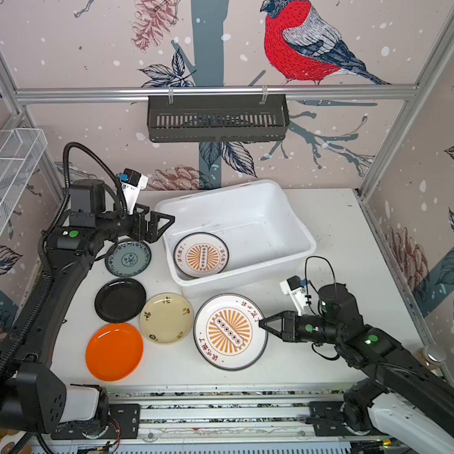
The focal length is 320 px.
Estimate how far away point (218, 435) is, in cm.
73.3
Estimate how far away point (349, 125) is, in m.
1.06
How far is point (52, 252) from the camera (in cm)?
52.8
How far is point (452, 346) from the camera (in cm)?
84.2
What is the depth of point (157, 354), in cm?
85.8
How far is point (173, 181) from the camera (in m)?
1.25
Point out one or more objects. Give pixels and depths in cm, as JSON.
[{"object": "white plate orange sunburst", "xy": [194, 270], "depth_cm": 100.3}, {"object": "black corrugated cable conduit", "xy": [22, 342], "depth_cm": 42.1}, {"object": "black hanging wire basket", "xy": [263, 118], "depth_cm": 95.4}, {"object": "black plate", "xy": [116, 300], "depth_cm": 92.8}, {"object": "small glass jar", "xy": [434, 354], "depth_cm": 73.6}]
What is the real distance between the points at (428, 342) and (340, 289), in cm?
51.5
